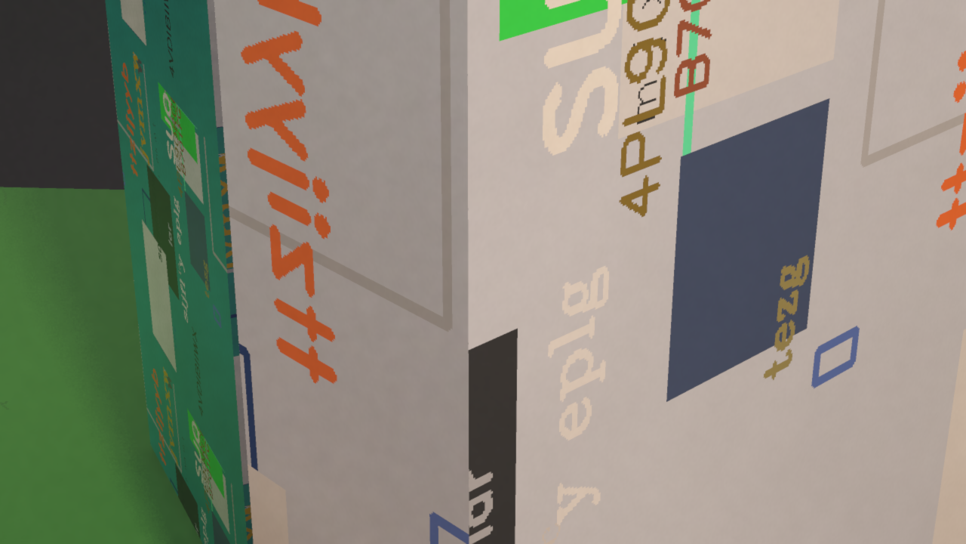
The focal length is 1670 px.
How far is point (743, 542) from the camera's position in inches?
11.17

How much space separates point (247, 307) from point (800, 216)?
8.7 cm

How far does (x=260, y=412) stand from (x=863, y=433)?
0.110m

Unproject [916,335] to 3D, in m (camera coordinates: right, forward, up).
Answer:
(0.078, 0.302, -0.011)

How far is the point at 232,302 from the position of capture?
311 millimetres

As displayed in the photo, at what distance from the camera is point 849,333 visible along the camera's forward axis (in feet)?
0.935

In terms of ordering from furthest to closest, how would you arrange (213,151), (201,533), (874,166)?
(201,533) → (213,151) → (874,166)

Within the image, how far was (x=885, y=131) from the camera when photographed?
0.271 meters

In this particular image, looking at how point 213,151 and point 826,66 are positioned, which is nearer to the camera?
point 826,66

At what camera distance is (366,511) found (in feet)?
0.819

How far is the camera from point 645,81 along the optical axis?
22.5cm

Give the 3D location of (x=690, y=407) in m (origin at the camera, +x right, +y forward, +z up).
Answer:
(0.032, 0.259, -0.021)

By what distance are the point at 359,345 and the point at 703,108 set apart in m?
0.059

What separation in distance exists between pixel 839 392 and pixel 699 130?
2.88 inches

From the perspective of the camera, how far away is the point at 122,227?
1.739ft

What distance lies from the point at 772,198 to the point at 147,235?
164 millimetres

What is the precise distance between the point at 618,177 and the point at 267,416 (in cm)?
7.2

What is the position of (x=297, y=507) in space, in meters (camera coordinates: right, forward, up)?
(-0.029, 0.265, -0.037)

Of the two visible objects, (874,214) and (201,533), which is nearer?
(874,214)

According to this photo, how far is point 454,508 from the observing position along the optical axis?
23.2cm

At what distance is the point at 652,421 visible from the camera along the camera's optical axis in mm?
253

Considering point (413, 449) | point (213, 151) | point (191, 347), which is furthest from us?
point (191, 347)
